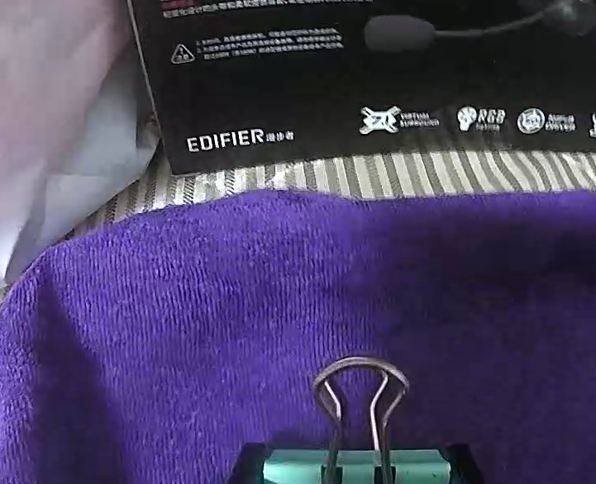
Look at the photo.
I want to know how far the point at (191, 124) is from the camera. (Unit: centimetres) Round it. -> Depth: 18 centimetres.
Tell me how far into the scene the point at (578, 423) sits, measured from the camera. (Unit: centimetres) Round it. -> Somewhere near 12 centimetres.
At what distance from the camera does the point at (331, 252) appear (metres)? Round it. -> Around 0.13 metres.
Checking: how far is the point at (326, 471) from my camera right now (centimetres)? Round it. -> It's roughly 10 centimetres from the lens.
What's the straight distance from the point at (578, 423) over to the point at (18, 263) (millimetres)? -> Estimated: 183 millimetres.
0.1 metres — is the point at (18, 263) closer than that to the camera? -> No
